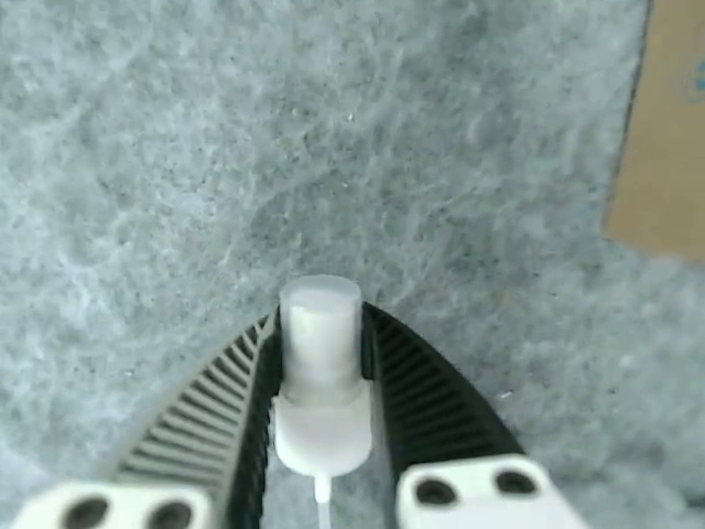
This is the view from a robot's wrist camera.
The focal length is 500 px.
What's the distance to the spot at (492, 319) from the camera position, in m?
In this image, the depth of the spot at (492, 319) is roughly 0.139 m.
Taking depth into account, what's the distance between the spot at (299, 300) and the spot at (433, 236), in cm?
The direct distance between the spot at (299, 300) and the spot at (433, 236) works out to 4.3 cm.
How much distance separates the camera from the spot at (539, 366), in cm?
The spot at (539, 366) lies at roughly 14.1 cm from the camera.
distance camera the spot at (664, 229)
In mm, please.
The distance from the camera to the spot at (664, 229) is 109 mm.
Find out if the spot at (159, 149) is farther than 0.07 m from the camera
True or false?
True.
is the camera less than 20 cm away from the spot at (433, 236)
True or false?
True.
